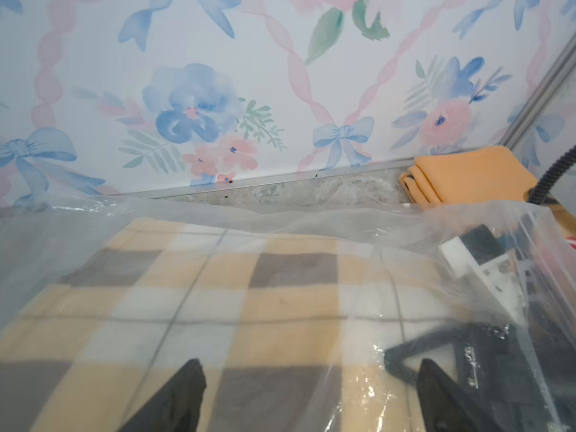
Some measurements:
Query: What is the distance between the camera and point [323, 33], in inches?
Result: 17.4 inches.
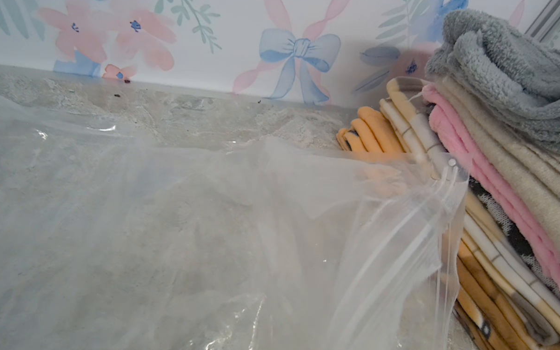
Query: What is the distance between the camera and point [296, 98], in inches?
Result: 23.7 inches.
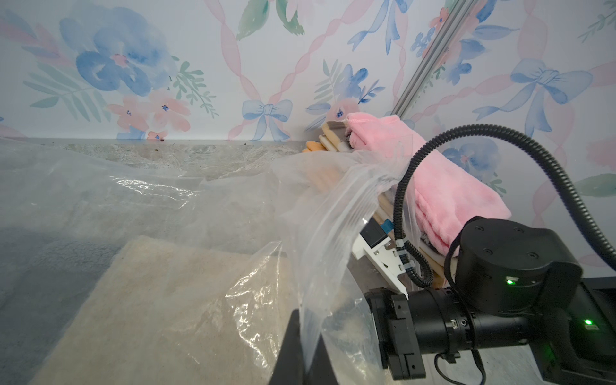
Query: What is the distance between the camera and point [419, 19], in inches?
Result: 23.6 inches.
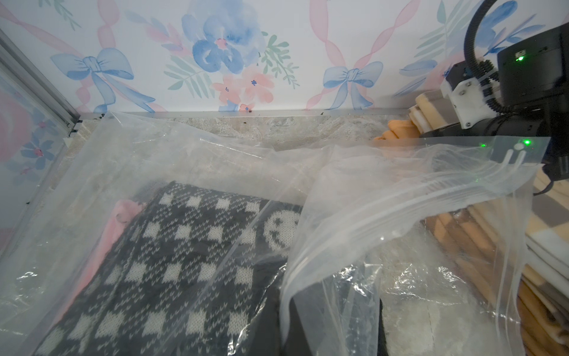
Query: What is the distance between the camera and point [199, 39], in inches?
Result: 15.5 inches.
